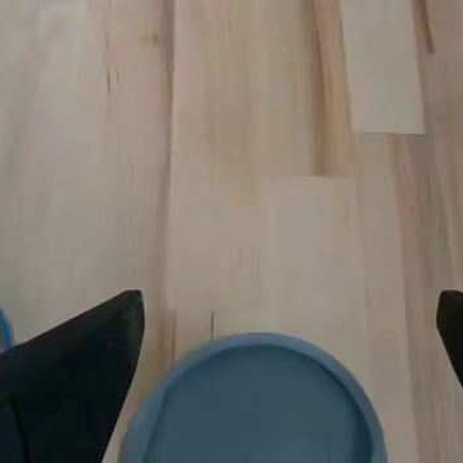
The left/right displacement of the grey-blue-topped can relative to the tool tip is 10mm to the left.
